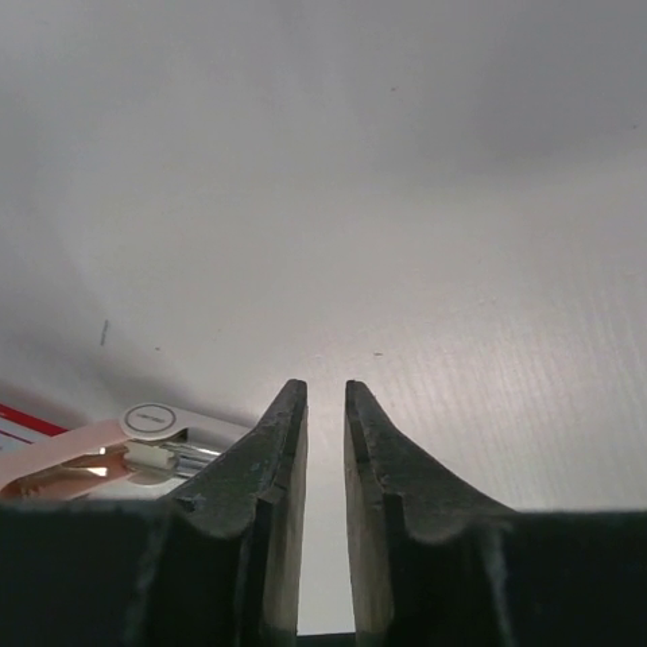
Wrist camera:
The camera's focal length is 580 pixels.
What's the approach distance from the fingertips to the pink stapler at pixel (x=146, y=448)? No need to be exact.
I'd say 0.03 metres.
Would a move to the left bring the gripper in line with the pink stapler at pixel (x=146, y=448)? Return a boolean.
True
